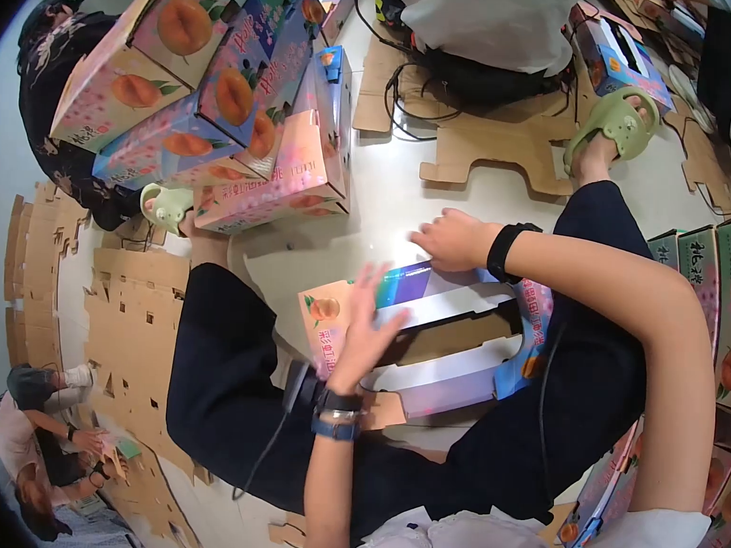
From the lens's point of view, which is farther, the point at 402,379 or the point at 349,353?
the point at 402,379

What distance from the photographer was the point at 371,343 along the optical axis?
331mm

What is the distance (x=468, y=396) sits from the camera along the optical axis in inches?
16.12

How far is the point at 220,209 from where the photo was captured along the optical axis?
1.353 ft

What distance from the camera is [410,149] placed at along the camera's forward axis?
56.2 cm

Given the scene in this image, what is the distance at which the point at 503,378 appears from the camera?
0.38 meters

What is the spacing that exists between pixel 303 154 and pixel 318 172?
0.04 meters

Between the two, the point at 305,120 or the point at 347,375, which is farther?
the point at 305,120

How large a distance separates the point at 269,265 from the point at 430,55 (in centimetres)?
56.5

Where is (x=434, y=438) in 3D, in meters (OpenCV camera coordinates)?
(0.127, 0.316, 0.479)

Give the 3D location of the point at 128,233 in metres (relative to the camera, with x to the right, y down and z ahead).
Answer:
(-0.795, -0.127, 0.723)

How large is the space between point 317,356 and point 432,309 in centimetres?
20.1

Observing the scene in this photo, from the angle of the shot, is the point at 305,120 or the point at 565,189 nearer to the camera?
the point at 305,120

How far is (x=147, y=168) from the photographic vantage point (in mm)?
277

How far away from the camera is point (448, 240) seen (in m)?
0.34

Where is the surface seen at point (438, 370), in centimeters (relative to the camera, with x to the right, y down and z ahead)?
(11.0, 14.8, 41.8)

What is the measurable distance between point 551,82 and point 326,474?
2.793 ft

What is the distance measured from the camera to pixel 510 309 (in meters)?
0.48

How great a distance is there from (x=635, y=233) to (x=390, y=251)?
0.41 metres

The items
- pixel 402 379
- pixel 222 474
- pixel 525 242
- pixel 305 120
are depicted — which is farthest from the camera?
pixel 402 379

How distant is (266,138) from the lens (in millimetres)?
357

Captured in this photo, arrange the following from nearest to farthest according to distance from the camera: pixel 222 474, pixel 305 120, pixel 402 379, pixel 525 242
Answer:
pixel 525 242
pixel 222 474
pixel 305 120
pixel 402 379

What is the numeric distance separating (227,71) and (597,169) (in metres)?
0.55
